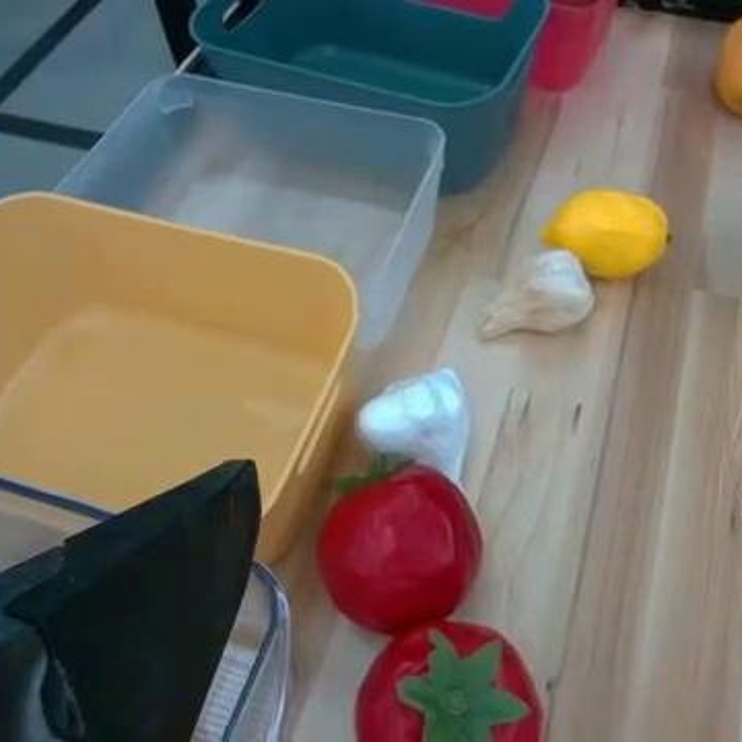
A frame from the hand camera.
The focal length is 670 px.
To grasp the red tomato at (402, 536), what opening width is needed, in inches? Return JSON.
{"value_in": 2.6}

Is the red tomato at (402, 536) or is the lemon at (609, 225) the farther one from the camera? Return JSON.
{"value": "lemon"}

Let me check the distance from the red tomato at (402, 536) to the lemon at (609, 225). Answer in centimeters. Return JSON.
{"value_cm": 21.4}

